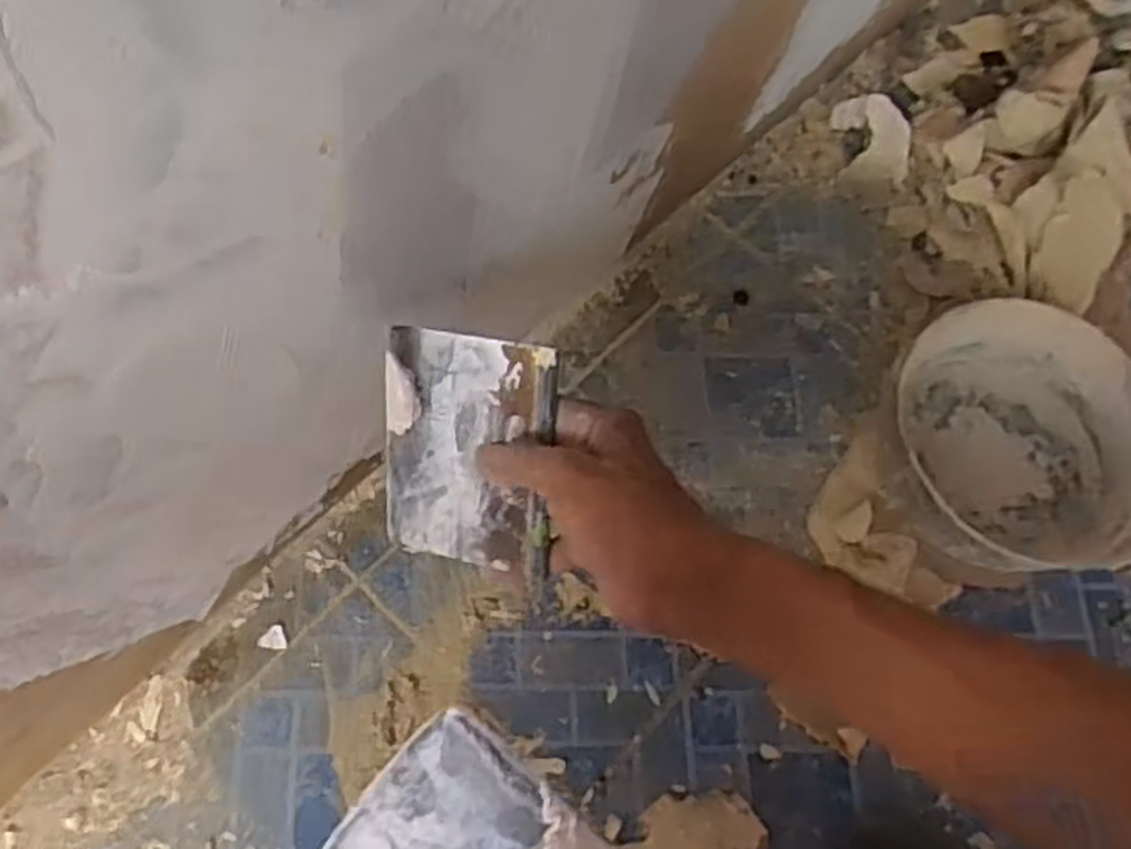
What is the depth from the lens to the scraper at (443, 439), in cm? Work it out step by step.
Edge pixels: (471, 334), (472, 565)
Physical span parallel to the image plane ≈ 11.3 cm
Span in the image = √((472 − 471)² + (565 − 334)²) = 231 px
Focal length ≈ 940 px
Distance from the camera = focal length × physical span ÷ span in the image = 940 × 11.3 ÷ 231 = 46.0 cm
